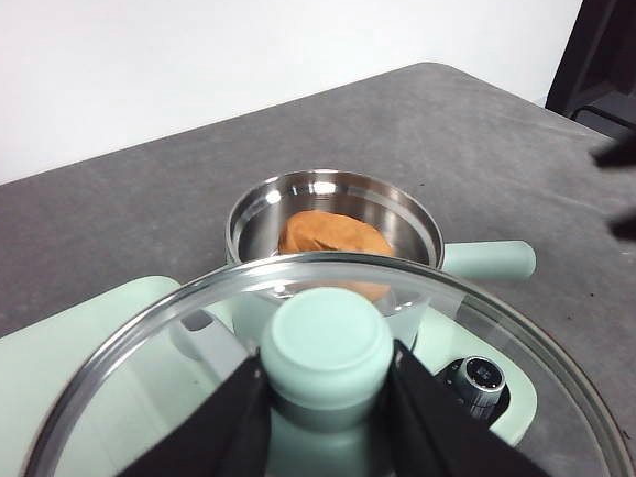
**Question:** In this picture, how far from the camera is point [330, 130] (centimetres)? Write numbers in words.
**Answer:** Seventy-six centimetres

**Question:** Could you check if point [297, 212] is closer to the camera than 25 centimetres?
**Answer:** No

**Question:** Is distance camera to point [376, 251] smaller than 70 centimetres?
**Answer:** Yes

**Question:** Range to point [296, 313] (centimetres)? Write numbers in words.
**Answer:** Eleven centimetres

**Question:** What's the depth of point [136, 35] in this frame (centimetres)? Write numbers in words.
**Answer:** Sixty centimetres

